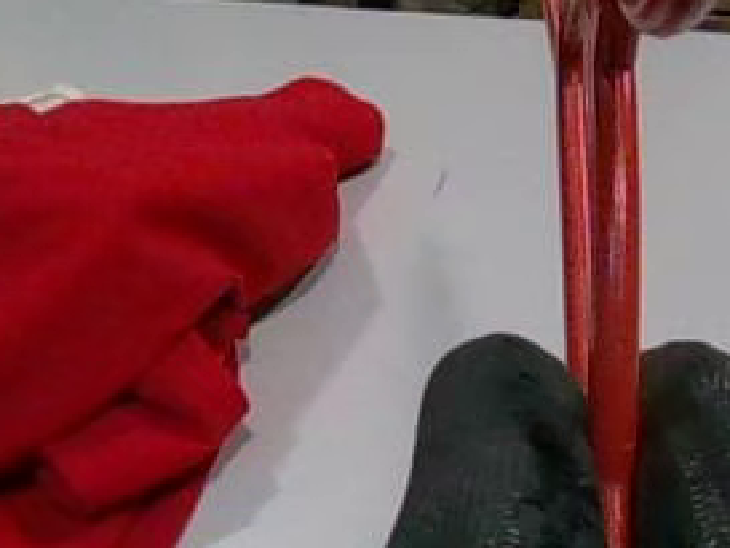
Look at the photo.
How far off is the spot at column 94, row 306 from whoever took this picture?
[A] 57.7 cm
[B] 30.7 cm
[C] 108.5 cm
[B]
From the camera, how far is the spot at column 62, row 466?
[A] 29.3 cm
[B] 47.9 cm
[A]
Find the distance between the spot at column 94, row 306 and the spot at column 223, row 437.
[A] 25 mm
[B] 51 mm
[B]
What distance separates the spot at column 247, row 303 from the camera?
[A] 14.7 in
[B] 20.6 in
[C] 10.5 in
[A]
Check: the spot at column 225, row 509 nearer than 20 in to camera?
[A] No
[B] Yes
[B]
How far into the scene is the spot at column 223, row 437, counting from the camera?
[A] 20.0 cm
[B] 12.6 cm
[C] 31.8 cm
[C]
